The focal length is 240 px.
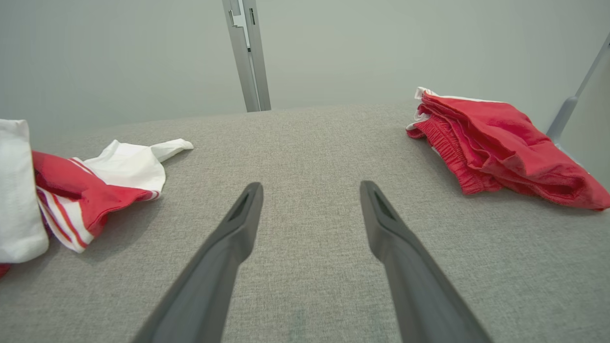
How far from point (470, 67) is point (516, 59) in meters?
0.13

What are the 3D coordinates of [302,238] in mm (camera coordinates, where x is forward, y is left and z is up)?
(200, 2, -55)

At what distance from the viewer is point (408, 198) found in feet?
0.76

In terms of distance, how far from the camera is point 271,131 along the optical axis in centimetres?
34.4

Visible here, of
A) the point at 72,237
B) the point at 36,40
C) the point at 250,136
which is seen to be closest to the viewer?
the point at 72,237

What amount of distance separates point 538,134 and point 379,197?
30.1 centimetres

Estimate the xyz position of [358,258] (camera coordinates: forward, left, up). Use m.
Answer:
(0.185, -0.041, -0.066)

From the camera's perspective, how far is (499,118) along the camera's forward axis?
0.27 meters

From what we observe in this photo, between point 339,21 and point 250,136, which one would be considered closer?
point 250,136

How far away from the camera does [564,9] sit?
0.59 metres

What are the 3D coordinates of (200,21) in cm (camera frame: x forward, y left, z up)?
(57.6, 25.6, 36.7)

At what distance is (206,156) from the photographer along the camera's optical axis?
0.29 m

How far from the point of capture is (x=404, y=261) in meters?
0.07

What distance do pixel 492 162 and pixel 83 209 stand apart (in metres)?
0.33

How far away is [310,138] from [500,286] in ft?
0.78

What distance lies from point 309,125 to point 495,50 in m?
0.65

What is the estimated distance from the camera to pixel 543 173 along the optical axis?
0.651 feet

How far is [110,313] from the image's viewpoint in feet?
0.52

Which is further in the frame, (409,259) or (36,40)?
(36,40)

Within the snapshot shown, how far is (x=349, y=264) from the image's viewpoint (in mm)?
182

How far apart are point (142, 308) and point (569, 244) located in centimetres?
33.0

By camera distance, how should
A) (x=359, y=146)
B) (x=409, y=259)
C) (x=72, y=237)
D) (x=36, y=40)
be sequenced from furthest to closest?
(x=36, y=40) > (x=359, y=146) > (x=72, y=237) > (x=409, y=259)
